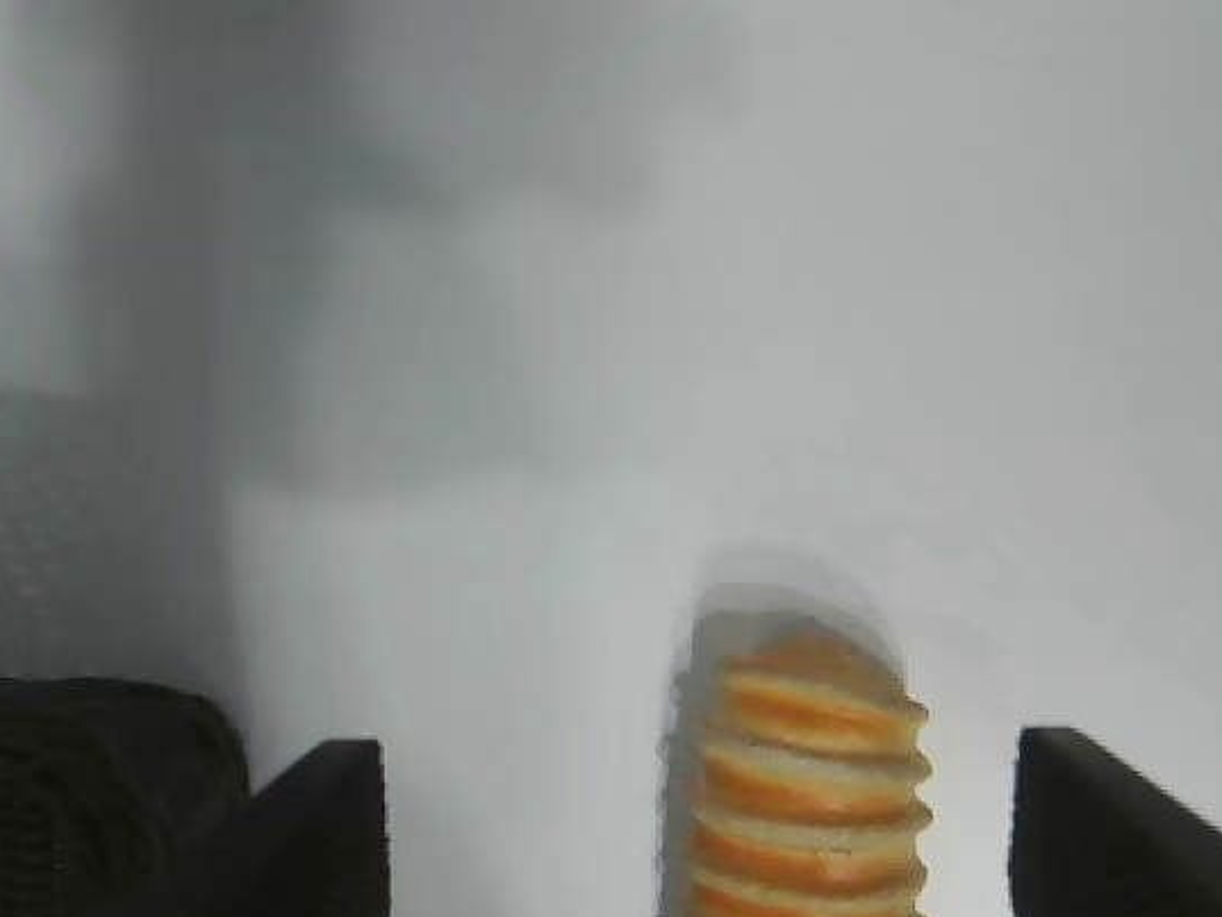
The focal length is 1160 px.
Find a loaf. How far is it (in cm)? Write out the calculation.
Position in the image: (808, 877)
Edge pixels: (690, 858), (922, 867)
Apparent size = sqrt((922 - 690)**2 + (867 - 858)**2) = 232 px
True size ~ 5.5 cm
Distance from the camera = focal length * true size / apparent size = 1160 * 5.5 / 232 = 27.5 cm
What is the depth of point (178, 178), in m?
0.29
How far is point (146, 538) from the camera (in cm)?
29.8
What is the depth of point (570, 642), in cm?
29.7
